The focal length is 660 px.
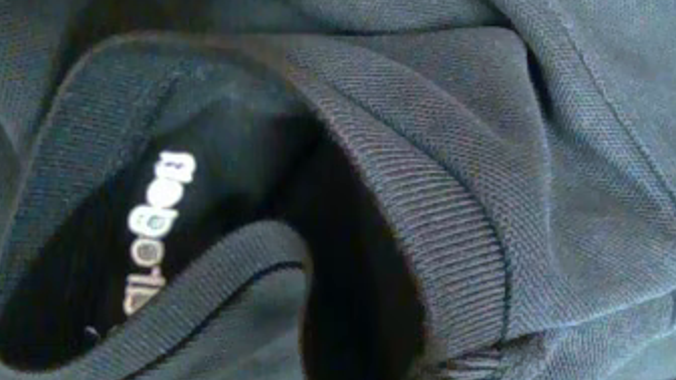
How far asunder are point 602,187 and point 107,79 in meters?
0.113

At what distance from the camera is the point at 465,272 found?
11.7 cm

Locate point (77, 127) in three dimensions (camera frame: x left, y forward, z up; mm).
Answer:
(54, 143, 13)

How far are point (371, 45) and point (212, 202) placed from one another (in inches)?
2.07

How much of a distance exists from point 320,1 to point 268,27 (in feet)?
0.044

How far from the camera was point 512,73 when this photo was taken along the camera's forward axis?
0.462 ft

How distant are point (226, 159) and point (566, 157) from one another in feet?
0.263

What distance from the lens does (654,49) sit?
154mm

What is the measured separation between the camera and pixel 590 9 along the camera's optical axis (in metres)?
0.150

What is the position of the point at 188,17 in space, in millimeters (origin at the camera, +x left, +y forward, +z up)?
(32, 145, 37)

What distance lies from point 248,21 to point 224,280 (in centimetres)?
5.7

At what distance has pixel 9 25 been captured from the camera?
136 millimetres

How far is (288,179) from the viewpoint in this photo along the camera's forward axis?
15.5 cm

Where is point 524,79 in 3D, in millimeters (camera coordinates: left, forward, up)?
(-42, 142, 25)

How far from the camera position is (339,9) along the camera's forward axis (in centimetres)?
14.2

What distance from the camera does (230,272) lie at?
14.5cm

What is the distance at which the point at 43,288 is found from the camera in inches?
6.18

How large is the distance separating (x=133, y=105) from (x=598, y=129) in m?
0.105
